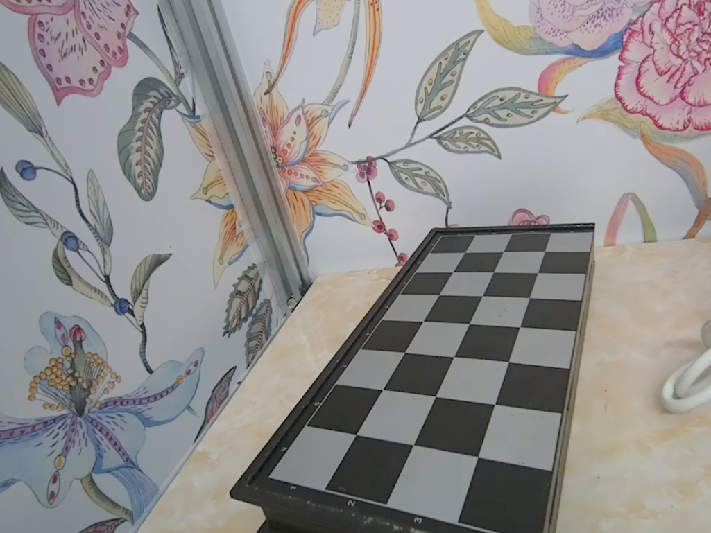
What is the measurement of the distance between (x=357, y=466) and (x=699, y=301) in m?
0.284

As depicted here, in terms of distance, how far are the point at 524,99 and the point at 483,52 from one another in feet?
0.182

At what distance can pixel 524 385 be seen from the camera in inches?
10.02

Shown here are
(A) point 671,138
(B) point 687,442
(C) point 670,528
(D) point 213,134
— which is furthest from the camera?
(D) point 213,134

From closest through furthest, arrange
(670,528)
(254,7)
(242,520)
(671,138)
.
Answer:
(670,528), (242,520), (671,138), (254,7)

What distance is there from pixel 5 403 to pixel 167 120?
0.257 meters

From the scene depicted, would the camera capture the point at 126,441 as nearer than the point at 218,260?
Yes

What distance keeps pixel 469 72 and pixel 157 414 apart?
40.0 centimetres

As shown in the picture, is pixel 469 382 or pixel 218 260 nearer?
pixel 469 382

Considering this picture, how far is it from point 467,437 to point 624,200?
12.86 inches

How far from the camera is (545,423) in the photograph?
227 mm

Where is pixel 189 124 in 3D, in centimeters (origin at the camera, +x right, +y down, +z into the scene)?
(-15.6, -12.6, 48.7)

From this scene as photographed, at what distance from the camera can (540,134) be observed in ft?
1.452

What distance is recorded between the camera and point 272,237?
56.6 centimetres

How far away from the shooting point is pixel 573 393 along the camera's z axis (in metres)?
0.273

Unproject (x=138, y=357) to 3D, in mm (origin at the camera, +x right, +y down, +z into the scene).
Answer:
(-176, 72, 407)

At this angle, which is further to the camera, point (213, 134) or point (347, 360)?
point (213, 134)

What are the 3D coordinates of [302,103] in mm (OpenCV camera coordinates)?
(-51, -155, 508)

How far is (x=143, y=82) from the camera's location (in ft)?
1.452

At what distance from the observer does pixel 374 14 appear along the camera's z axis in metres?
0.450

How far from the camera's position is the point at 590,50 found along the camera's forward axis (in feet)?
1.318

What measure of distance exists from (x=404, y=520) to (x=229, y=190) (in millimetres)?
406

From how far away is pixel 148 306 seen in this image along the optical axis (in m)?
0.422
